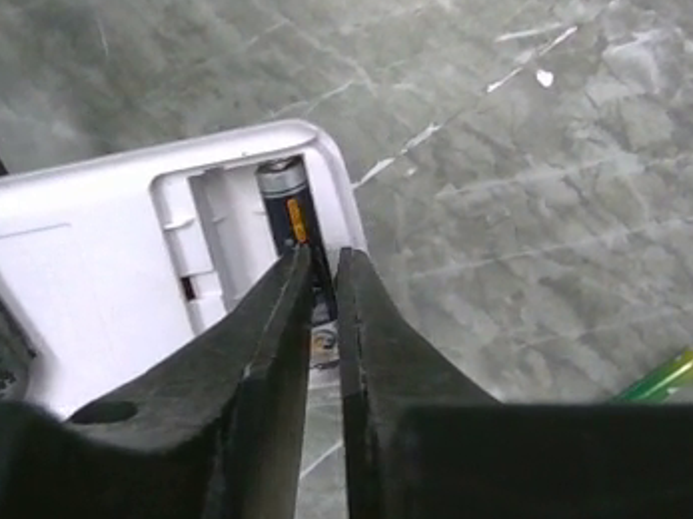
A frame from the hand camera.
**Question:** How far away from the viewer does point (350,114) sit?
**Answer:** 296 millimetres

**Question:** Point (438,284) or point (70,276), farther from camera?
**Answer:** point (438,284)

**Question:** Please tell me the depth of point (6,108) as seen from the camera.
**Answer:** 302 millimetres

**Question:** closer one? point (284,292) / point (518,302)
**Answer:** point (284,292)

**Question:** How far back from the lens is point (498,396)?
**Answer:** 82 millimetres

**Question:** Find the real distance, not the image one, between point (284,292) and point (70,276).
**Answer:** 45 millimetres

